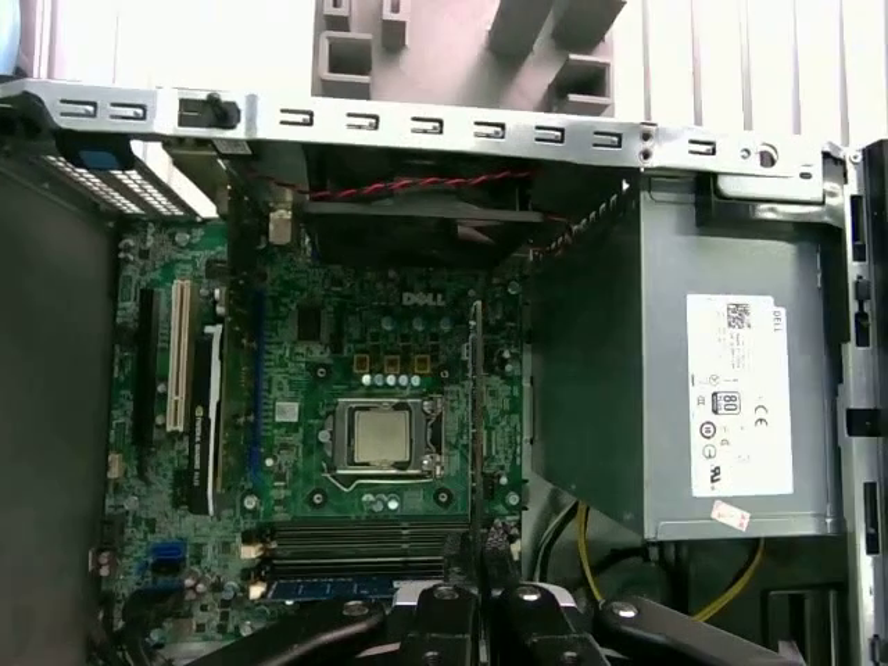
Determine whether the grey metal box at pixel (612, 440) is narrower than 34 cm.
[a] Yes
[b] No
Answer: [a]
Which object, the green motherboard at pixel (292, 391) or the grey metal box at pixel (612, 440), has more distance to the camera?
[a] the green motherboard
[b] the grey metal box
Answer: [a]
